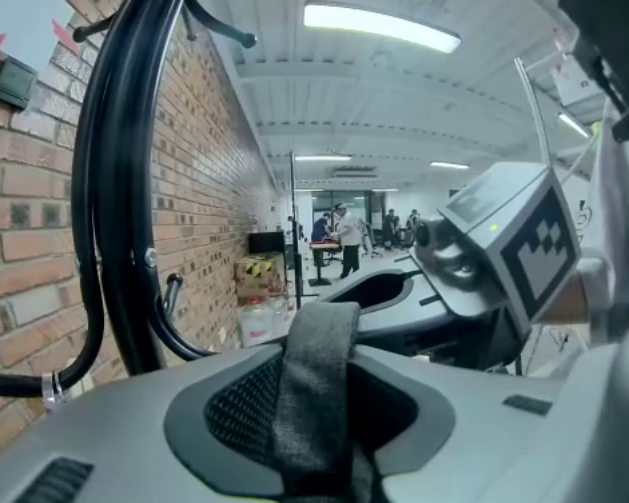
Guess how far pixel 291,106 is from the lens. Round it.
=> It's about 2.49m away.
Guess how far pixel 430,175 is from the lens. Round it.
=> It's about 4.45m away.
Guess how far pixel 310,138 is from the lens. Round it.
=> It's about 3.26m away.
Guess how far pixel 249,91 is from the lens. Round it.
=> It's about 2.02m away.
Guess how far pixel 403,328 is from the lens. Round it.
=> It's about 0.10m away.
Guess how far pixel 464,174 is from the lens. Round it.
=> It's about 4.35m away.
